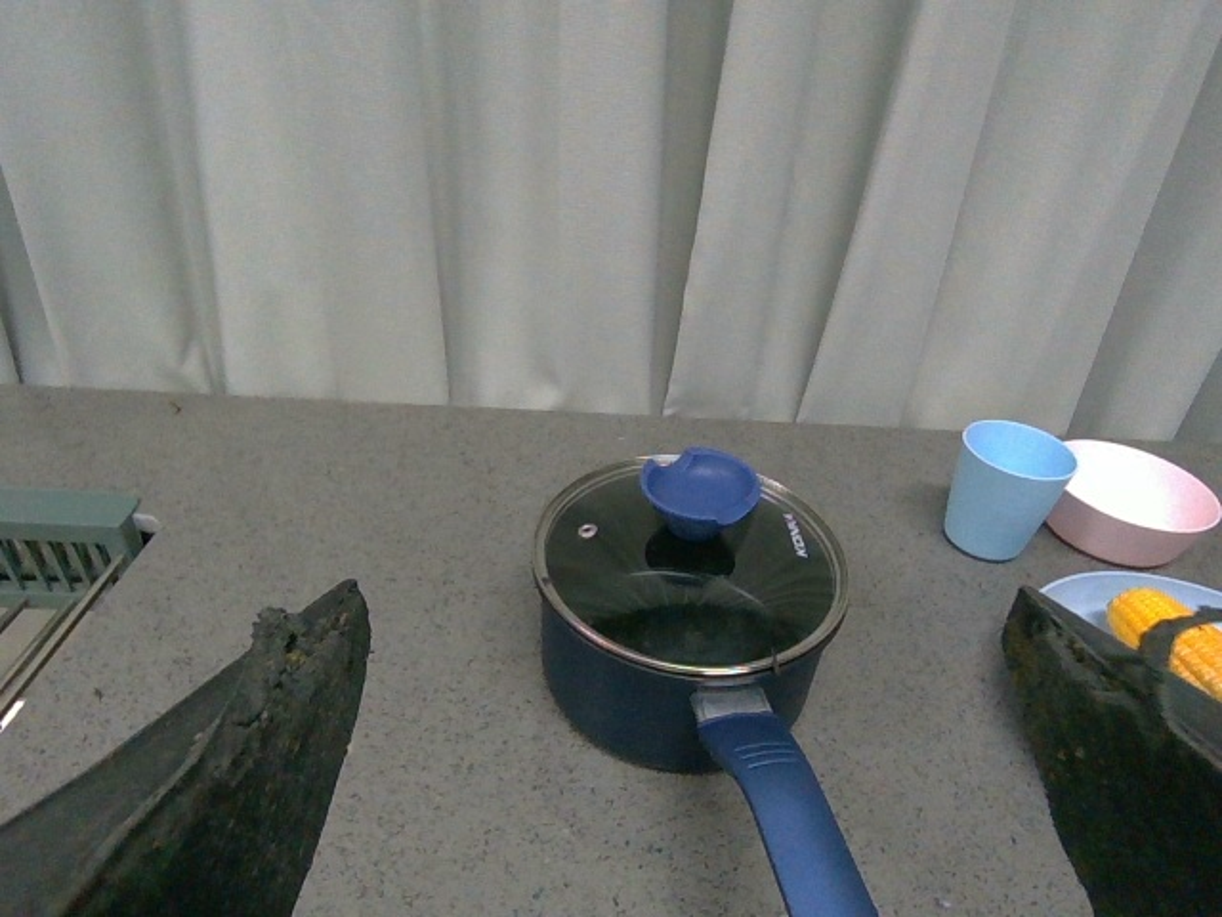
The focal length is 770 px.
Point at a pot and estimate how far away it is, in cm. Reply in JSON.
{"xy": [650, 681], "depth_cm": 34.7}
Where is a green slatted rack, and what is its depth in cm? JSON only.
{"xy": [60, 547], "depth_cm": 55.1}
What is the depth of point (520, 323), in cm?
66.8
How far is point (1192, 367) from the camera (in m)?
0.687
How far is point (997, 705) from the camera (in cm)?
44.9
